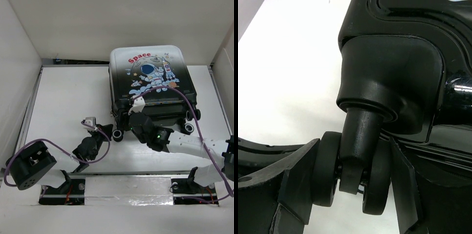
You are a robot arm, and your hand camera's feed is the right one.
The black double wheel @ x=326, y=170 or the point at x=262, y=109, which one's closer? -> black double wheel @ x=326, y=170
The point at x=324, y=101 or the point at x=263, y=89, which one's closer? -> point at x=324, y=101
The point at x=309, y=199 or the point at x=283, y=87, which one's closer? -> point at x=309, y=199
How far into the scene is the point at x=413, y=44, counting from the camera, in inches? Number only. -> 4.8
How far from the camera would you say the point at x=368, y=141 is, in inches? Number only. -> 4.9
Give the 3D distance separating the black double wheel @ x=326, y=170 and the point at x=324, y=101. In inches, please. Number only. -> 10.8
